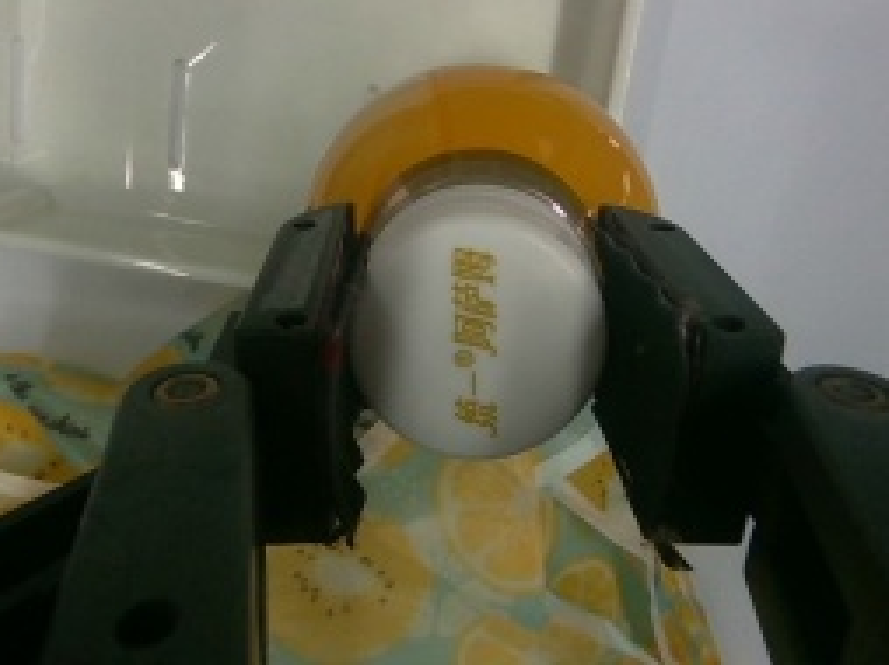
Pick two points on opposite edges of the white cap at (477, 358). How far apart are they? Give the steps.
Real size ≈ 3.3 cm
Edges: (477, 187), (477, 456)
Size in the image = 456 - 187 = 269 px
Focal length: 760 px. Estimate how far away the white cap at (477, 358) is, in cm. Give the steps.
Distance = focal length · real size / size in the image = 760 · 3.3 / 269 = 9.3 cm
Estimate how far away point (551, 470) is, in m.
0.215
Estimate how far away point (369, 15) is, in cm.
23.6
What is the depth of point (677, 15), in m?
0.233
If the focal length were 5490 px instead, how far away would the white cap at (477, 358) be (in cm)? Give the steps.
Distance = focal length · real size / size in the image = 5490 · 3.3 / 269 = 67.3 cm
